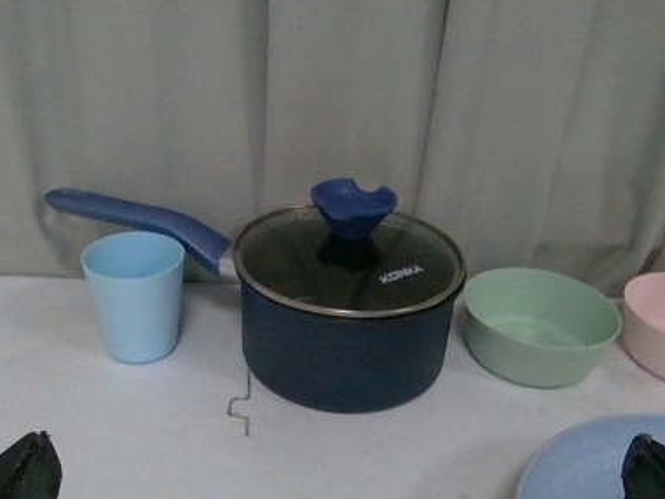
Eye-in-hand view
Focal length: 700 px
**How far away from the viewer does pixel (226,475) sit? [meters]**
0.436

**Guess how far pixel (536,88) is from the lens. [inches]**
21.4

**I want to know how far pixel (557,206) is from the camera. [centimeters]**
61.7

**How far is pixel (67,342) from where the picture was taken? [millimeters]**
552

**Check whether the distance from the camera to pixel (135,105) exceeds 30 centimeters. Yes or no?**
Yes

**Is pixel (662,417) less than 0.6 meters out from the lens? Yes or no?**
Yes

